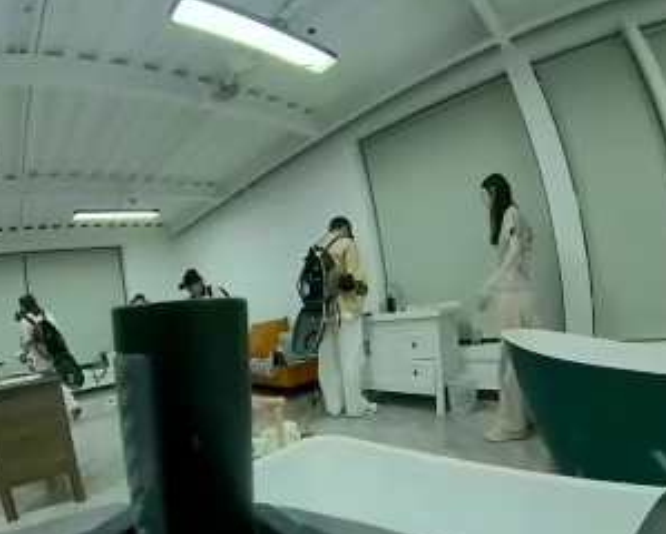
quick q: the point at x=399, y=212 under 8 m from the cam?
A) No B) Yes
B

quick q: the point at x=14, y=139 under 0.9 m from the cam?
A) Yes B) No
B

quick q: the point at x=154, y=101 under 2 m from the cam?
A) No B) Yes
A

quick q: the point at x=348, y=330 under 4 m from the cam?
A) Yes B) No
A

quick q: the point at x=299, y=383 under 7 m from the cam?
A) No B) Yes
B

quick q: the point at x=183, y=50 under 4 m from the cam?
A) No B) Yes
B

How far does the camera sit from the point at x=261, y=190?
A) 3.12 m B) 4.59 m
B

